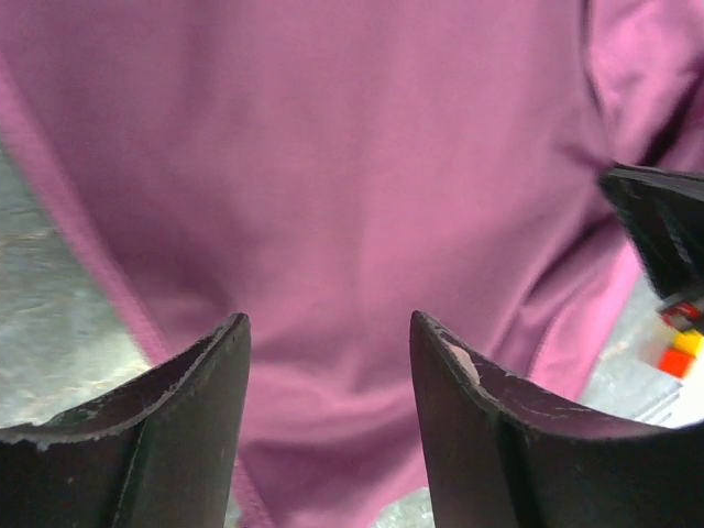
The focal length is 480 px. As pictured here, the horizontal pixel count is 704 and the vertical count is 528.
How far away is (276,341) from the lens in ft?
0.60

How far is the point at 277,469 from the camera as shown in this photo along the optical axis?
7.96 inches

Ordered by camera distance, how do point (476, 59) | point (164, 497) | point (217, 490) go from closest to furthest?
1. point (164, 497)
2. point (217, 490)
3. point (476, 59)

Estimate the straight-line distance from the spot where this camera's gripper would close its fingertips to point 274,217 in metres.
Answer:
0.04

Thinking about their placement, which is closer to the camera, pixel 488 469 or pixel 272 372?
pixel 488 469

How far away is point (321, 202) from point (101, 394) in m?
0.10

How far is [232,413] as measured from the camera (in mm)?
119

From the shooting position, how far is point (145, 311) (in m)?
0.15

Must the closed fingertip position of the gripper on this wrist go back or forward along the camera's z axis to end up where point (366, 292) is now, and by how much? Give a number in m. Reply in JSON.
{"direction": "forward", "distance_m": 0.057}

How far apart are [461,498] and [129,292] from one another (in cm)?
10.8

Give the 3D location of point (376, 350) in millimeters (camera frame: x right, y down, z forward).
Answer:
(11, 40, 220)

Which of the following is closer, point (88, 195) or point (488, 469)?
point (488, 469)

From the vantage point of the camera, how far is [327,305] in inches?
7.60

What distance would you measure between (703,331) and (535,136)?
126 mm

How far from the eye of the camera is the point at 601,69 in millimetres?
256

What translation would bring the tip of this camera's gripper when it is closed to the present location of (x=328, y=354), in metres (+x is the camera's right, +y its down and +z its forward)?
(-0.003, 0.019, 0.053)

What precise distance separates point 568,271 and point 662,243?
59 mm

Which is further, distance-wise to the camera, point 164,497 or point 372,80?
point 372,80

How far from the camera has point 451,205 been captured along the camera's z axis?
22.1cm

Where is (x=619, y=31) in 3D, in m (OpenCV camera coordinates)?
(0.143, -0.124, 0.257)

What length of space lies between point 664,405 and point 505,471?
0.71 m

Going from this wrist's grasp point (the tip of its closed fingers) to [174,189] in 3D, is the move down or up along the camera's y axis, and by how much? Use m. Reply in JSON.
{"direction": "up", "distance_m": 0.041}

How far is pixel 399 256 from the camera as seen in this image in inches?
8.35

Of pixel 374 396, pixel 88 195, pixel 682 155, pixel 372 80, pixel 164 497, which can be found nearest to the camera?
pixel 164 497

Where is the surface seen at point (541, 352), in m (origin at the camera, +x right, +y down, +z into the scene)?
(0.129, 0.060, 0.327)

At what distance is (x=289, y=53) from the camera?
0.15 m

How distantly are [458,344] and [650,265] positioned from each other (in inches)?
8.21
